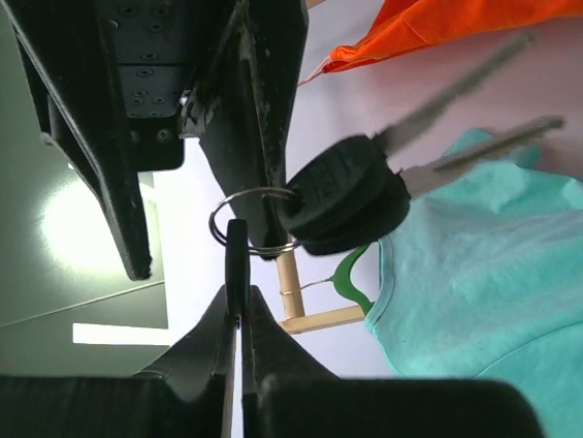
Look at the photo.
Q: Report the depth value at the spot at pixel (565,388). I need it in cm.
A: 34.9 cm.
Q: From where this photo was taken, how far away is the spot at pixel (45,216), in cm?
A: 214.5 cm.
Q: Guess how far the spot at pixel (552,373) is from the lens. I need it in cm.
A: 35.4 cm.
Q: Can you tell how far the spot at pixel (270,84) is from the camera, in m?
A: 0.126 m.
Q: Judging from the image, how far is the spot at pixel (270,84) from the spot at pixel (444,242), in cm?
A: 48.7 cm.
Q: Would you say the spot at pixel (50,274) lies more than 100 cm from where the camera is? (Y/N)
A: Y.
